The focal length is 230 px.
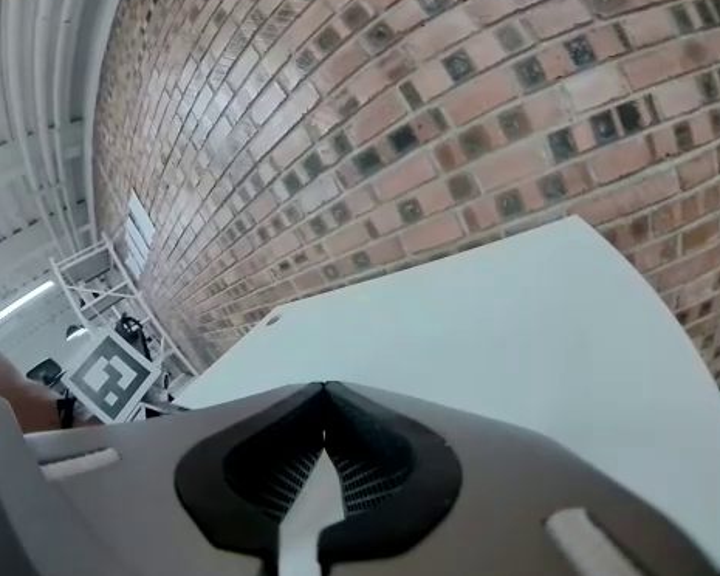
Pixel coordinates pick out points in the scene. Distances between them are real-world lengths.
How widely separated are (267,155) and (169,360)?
3.016 metres

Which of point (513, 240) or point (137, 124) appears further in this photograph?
point (137, 124)

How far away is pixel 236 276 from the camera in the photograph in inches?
31.36

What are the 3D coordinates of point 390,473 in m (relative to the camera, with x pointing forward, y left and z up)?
(0.070, -0.012, -0.063)

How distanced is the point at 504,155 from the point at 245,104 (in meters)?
0.564

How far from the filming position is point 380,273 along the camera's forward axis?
0.540 metres

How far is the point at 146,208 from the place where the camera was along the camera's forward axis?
87.5 centimetres

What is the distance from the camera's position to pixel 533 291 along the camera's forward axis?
248 millimetres

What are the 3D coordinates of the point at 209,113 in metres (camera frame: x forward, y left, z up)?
(0.463, 0.403, 0.486)

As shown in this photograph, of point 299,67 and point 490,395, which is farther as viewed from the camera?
point 299,67

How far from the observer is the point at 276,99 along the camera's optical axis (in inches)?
15.59

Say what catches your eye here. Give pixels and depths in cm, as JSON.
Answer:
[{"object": "tabletop", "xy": [507, 327], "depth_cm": 23.1}]

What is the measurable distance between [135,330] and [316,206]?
4.460 feet

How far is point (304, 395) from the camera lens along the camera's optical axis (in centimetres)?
9.3

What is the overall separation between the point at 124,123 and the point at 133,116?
0.504 ft

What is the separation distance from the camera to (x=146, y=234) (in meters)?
1.020

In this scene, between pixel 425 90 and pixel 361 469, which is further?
pixel 425 90

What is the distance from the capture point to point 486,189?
0.364m
